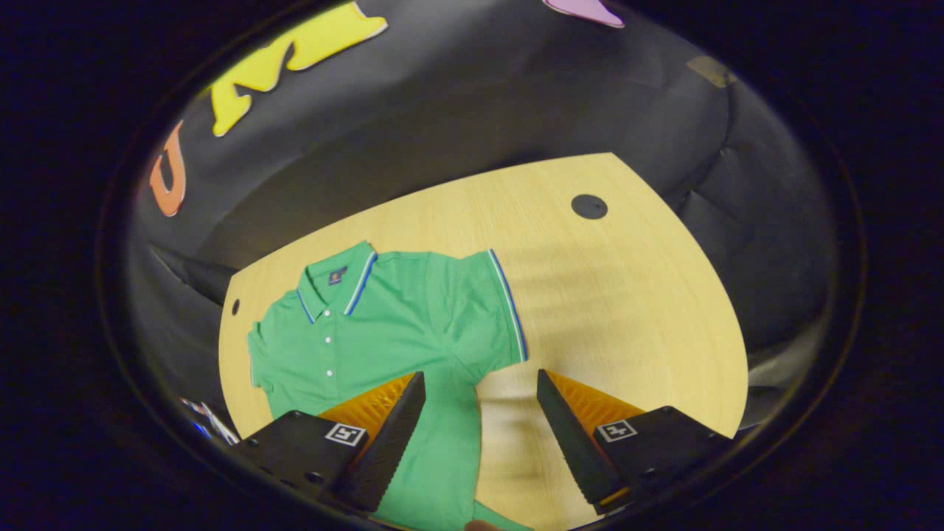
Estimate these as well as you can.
How wide should I open the fingers to get around the sleeve at [473, 314]? A rough figure will do.
Answer: Looks like 4 inches.
depth of the green polo shirt
A rough figure will do.
Answer: Estimated at 11 inches.
Estimate the camera's range to the collar. A rough figure will do.
Answer: Close to 13 inches.
how far is the green polo shirt at [391, 314] from the sleeve at [473, 314] in real life
A rough figure will do.
Answer: Estimated: 4 inches.
